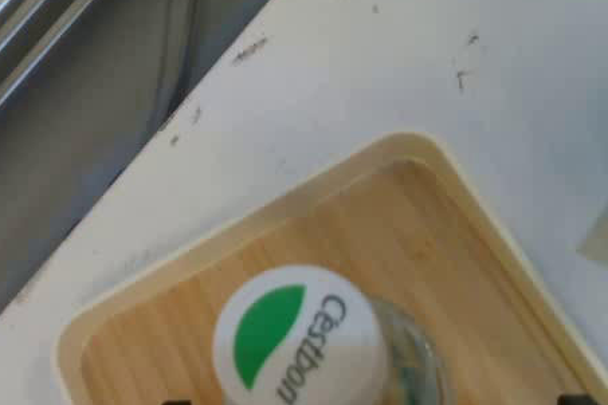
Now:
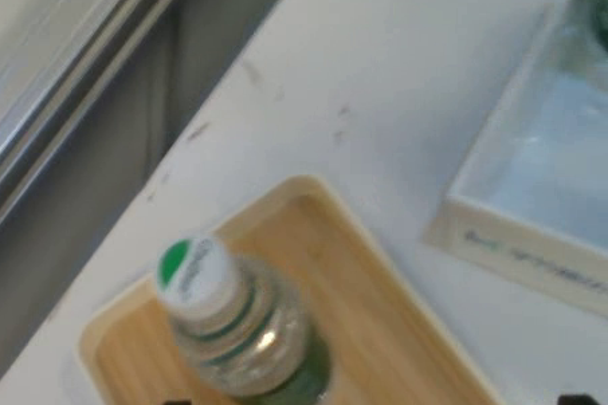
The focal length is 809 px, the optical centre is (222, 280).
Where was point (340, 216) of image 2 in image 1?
[460, 200]
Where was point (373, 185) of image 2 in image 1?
[511, 157]
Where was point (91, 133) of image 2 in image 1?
[91, 36]
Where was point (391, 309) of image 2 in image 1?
[529, 349]
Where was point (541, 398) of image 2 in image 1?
out of view
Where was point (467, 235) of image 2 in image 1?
out of view
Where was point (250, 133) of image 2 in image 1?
[328, 60]
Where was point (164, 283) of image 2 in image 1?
[247, 377]
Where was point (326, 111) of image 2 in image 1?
[446, 38]
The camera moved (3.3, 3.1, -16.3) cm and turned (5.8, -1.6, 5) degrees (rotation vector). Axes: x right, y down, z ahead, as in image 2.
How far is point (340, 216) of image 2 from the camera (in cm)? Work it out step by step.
Match in image 1: (460, 200)
Lens distortion: small
With the camera's turn undone = (460, 200) rotated by (-5.8, 1.6, -5) degrees = (479, 260)
Shift in x = 479 - 340 = 139 px
Pixels from centre = 479 - 222 = 257 px
Depth = (focal length * move right - pixels from centre * move ahead) / shift = (809 * 3.3 - 257 * (-16.3)) / 139 = (2669.7 - (-4189.1)) / 139 = 6858.8 / 139 = 49.3 cm
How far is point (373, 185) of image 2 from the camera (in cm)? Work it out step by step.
Match in image 1: (511, 157)
Lens distortion: small
With the camera's turn undone = (511, 157) rotated by (-5.8, 1.6, -5) degrees = (525, 213)
Shift in x = 525 - 373 = 152 px
Pixels from centre = 525 - 222 = 303 px
Depth = (focal length * move right - pixels from centre * move ahead) / shift = (809 * 3.3 - 303 * (-16.3)) / 152 = (2669.7 - (-4938.9)) / 152 = 7608.6 / 152 = 50.1 cm
